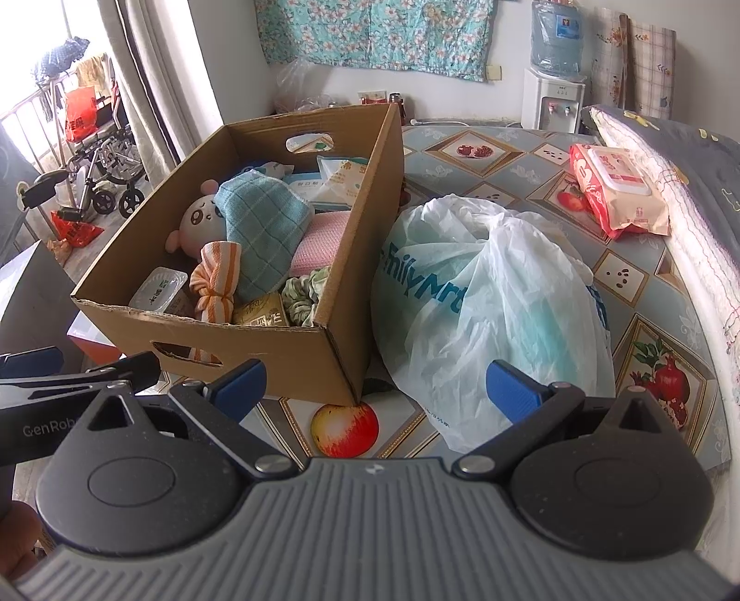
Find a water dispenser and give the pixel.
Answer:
(553, 70)

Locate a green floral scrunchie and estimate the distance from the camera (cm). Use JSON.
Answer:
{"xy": [303, 296], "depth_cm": 33.5}

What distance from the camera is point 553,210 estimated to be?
0.43 metres

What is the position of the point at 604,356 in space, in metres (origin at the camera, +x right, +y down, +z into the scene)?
(0.159, 0.052, 0.199)

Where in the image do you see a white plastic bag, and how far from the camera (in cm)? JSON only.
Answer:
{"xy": [495, 301], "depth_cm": 21.4}

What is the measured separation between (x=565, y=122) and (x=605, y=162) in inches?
53.35

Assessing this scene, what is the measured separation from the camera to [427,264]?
0.24m

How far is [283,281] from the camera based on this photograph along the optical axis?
364 mm

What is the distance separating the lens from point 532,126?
1.56m

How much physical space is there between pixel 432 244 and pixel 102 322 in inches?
12.34

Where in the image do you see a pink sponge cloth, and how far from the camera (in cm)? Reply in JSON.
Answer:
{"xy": [319, 245], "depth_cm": 36.6}

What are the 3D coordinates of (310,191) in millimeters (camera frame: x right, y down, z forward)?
(-88, -124, 466)

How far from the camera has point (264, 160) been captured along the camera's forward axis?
0.53 meters

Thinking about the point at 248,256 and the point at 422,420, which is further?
the point at 248,256

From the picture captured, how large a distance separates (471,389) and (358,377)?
95mm

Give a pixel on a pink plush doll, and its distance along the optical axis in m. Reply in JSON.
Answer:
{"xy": [199, 220], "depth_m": 0.375}

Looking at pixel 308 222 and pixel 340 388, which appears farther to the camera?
pixel 308 222

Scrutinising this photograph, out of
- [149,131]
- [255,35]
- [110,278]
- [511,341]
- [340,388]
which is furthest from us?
[255,35]

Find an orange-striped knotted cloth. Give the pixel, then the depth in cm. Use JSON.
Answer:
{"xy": [218, 282], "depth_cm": 31.2}

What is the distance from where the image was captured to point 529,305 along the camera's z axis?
0.645ft

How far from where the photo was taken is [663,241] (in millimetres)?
362

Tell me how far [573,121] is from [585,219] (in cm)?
144.9

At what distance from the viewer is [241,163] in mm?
535
